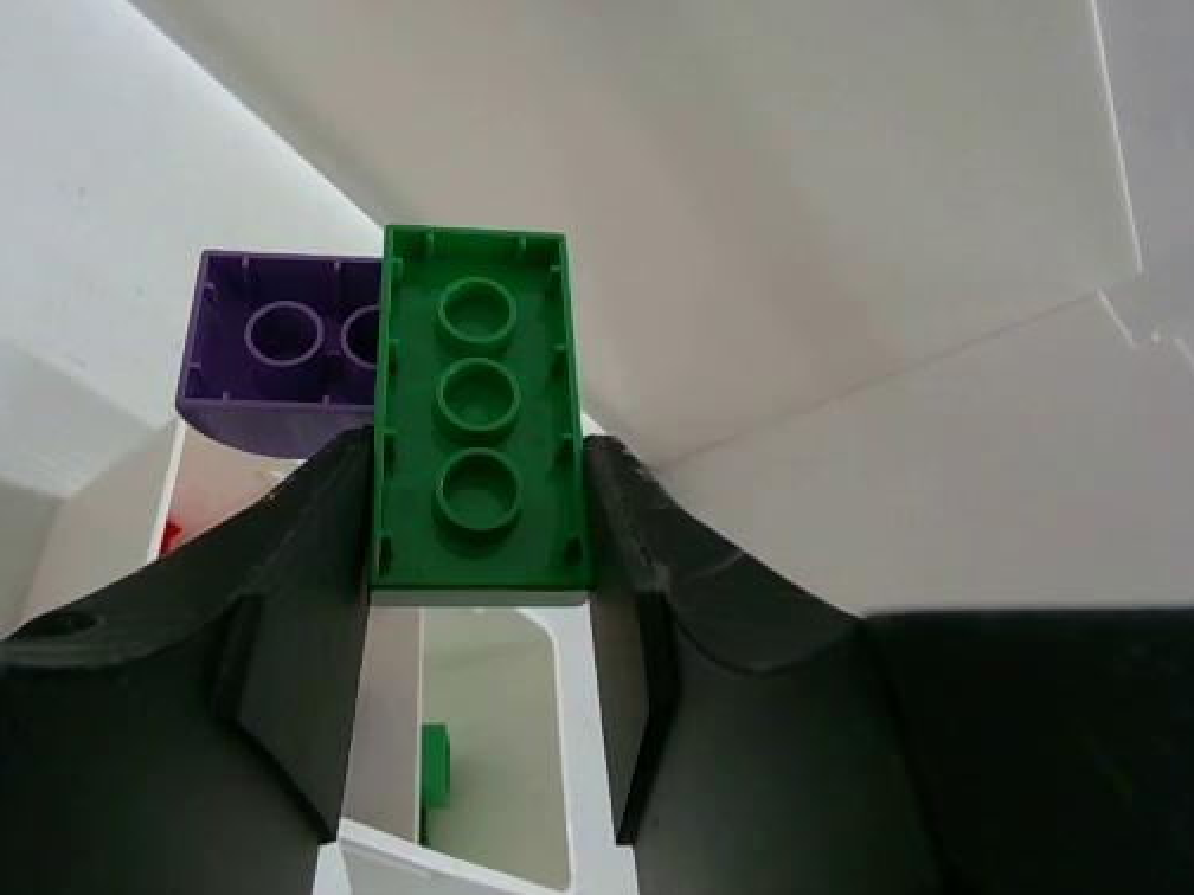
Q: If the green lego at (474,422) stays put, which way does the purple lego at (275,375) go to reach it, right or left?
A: Right
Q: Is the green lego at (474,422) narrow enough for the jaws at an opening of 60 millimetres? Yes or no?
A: Yes
